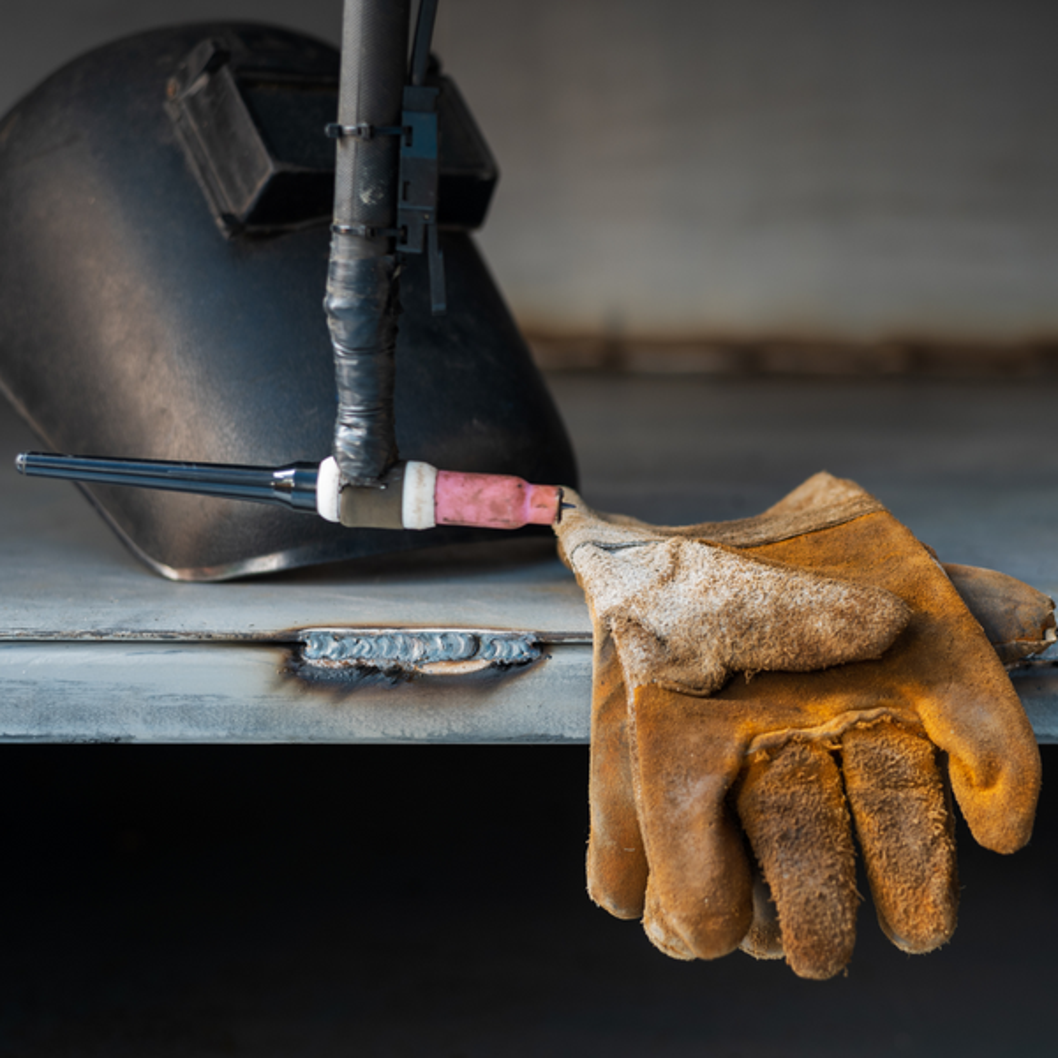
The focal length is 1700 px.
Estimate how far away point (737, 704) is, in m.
0.55
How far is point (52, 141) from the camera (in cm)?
80.8
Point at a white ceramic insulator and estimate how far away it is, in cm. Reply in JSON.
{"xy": [418, 496], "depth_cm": 65.2}
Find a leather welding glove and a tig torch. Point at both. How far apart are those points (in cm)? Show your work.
Leather welding glove: at (790, 736), depth ≈ 54.2 cm
Tig torch: at (327, 489), depth ≈ 65.9 cm
Difference across the image ≈ 18.1 cm
Depth difference = 65.9 - 54.2 = 11.7 cm
Distance = √(difference across the image² + depth difference²) = √(18.1² + 11.7²) = 21.6 cm
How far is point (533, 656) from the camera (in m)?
0.63
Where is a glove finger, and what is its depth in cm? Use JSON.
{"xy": [612, 796], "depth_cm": 55.5}
